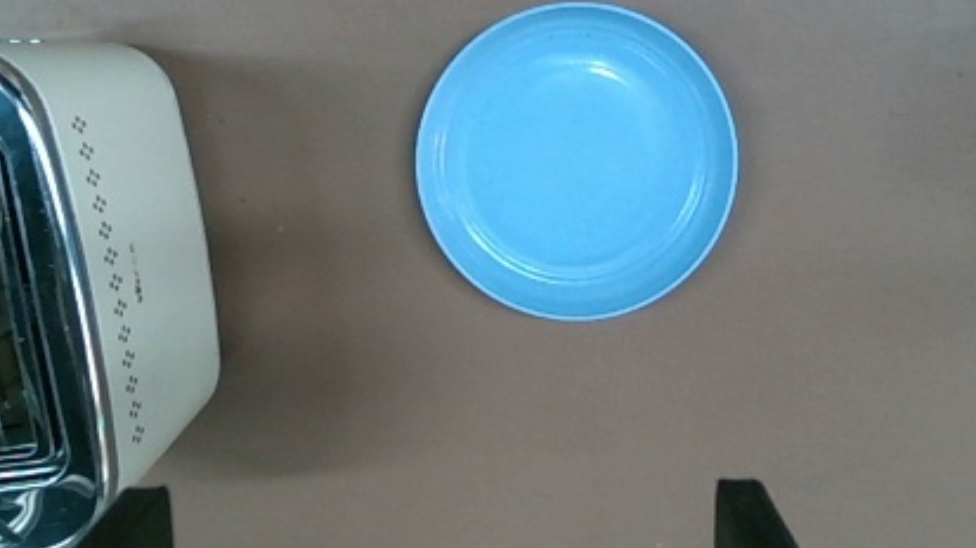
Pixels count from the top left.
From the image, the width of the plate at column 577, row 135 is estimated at 199 mm.
